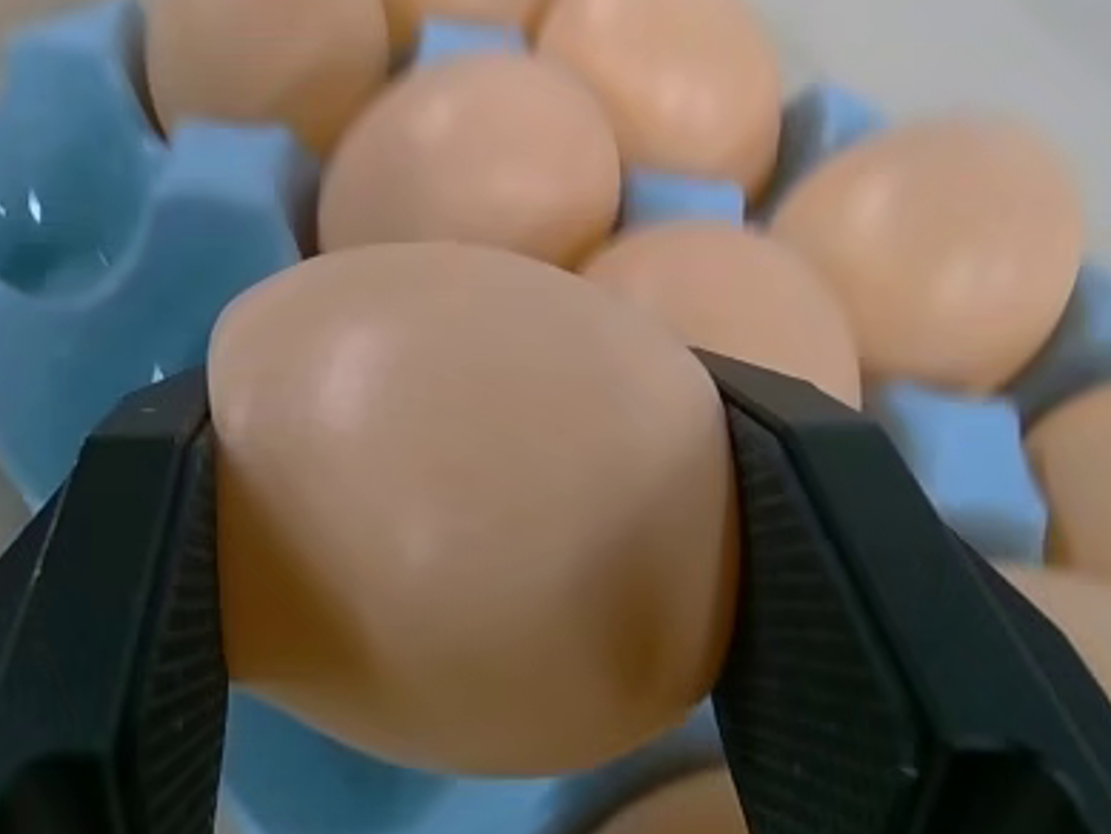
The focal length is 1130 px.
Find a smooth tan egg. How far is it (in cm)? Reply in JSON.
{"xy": [478, 489], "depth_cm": 7.7}
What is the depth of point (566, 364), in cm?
8.3
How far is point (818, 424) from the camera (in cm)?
8.0
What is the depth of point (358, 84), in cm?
19.5
